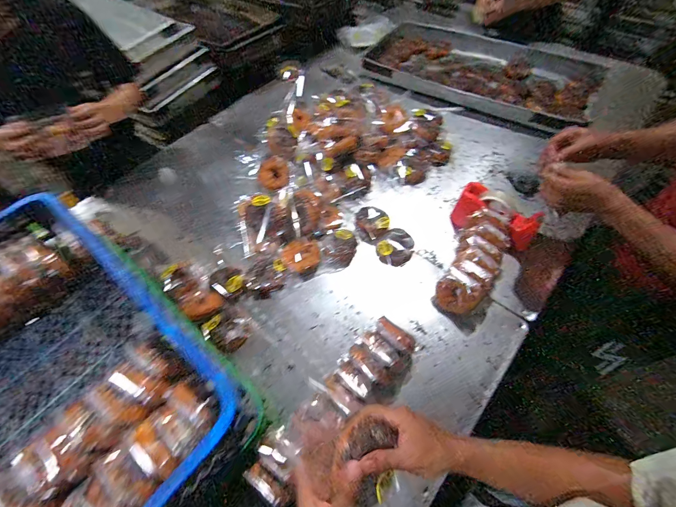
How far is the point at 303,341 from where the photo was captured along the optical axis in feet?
2.247

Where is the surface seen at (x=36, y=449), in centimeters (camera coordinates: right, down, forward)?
(-39.8, 25.9, 41.2)

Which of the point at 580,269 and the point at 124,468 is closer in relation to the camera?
the point at 124,468

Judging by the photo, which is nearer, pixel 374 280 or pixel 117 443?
pixel 117 443

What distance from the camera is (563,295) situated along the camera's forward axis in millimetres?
646

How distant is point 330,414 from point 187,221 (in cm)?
66.3

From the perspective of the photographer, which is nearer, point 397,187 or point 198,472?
point 198,472

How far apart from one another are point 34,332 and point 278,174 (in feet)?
2.108

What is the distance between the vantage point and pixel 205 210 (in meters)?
0.925

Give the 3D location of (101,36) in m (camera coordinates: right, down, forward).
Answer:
(-0.650, -0.598, 0.861)

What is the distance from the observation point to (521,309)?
27.43 inches

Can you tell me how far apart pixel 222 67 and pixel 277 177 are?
0.618m

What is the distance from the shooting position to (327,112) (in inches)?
38.83

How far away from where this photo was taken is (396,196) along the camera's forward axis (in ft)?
2.905

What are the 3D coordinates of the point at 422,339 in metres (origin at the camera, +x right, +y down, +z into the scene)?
(0.184, 0.187, 0.677)

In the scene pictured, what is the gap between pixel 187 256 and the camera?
0.821 metres

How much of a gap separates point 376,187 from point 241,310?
1.620 ft

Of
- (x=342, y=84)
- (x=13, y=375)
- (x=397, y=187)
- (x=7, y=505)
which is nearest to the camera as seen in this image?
(x=7, y=505)

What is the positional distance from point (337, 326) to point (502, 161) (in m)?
0.681

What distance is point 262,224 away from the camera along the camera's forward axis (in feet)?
2.532

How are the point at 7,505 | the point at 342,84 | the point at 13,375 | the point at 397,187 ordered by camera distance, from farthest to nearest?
the point at 342,84
the point at 397,187
the point at 13,375
the point at 7,505

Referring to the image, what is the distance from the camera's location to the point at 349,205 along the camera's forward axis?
0.864m

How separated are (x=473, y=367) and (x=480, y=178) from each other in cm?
52.4
